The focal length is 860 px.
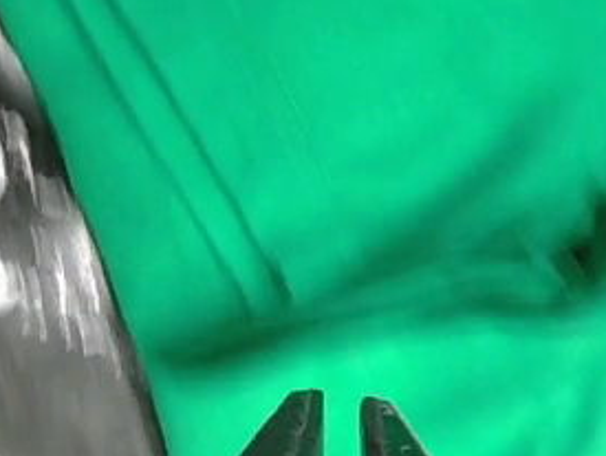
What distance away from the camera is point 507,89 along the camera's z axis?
219 mm

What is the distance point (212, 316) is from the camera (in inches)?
8.00

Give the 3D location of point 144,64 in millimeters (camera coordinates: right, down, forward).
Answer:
(-31, -32, 174)

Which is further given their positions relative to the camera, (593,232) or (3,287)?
(593,232)

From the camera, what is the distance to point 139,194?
18.4 cm

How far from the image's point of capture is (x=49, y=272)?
0.592ft

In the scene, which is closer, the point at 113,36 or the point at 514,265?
the point at 113,36

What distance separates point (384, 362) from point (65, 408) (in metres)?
0.084

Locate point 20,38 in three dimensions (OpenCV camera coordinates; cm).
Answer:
(-5.1, -3.4, 16.1)

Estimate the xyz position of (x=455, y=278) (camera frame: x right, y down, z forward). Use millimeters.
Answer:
(41, 14, 230)

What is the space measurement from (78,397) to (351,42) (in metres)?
0.100

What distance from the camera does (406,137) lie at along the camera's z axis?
0.209 meters

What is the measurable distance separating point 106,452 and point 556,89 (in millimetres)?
147

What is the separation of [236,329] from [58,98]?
0.229 feet

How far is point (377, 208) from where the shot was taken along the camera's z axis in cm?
21.3

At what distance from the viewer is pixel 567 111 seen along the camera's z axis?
231 millimetres

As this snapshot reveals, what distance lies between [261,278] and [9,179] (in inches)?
2.45

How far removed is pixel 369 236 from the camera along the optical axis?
216 mm

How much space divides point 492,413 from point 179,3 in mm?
158

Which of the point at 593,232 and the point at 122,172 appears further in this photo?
the point at 593,232

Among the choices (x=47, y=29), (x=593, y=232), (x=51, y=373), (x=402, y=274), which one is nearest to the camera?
(x=47, y=29)

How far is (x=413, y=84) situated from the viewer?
20.4cm

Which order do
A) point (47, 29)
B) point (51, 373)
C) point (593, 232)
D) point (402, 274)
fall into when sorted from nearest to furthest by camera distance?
point (47, 29)
point (51, 373)
point (402, 274)
point (593, 232)
